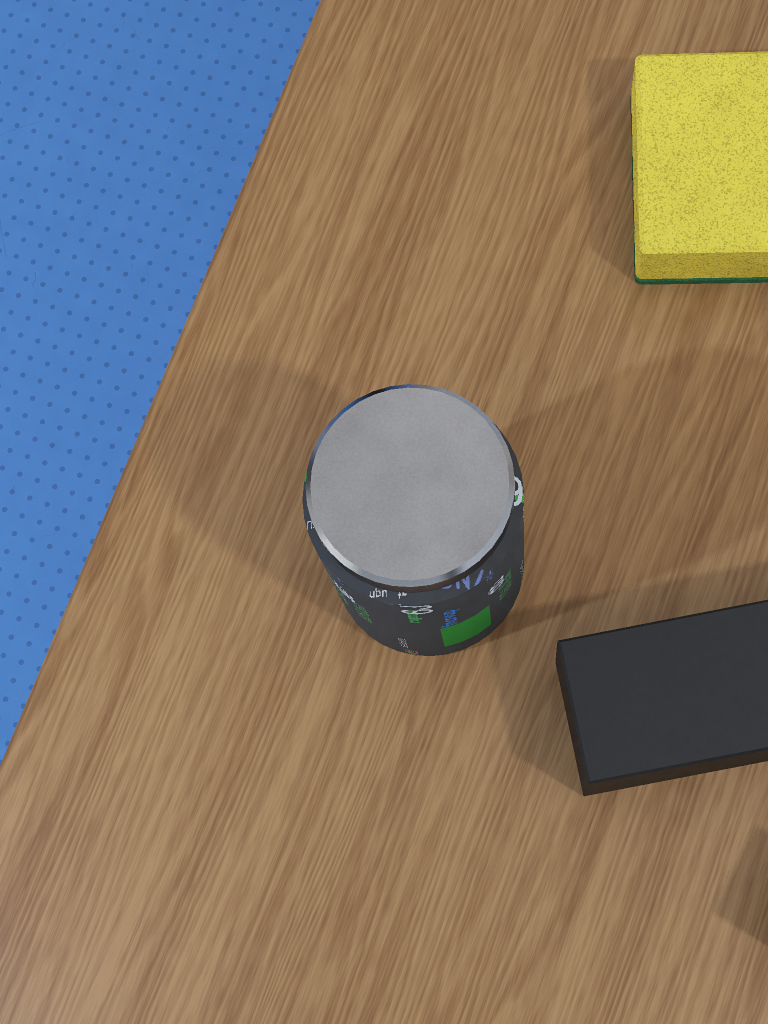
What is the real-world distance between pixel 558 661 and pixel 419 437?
140mm

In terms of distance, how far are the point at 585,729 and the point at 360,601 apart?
0.105 metres

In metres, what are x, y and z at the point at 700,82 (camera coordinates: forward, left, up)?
(0.788, -0.139, 0.188)

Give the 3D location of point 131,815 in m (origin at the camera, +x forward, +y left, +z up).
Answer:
(0.770, 0.108, -0.130)

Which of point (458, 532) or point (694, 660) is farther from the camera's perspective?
point (694, 660)

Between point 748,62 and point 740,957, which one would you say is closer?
point 740,957

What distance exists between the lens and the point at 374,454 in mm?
652

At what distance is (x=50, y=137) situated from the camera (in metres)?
1.804

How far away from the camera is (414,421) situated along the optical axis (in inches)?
25.75

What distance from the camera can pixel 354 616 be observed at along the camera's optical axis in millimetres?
752

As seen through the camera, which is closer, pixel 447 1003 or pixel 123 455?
pixel 447 1003

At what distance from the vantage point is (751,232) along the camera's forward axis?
770mm

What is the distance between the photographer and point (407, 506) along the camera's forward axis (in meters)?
0.647

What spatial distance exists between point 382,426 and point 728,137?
236 millimetres

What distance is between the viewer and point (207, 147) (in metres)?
1.788

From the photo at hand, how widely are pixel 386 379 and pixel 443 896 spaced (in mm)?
229

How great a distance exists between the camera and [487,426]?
0.652m

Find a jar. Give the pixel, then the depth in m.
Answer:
(418,518), 0.645 m
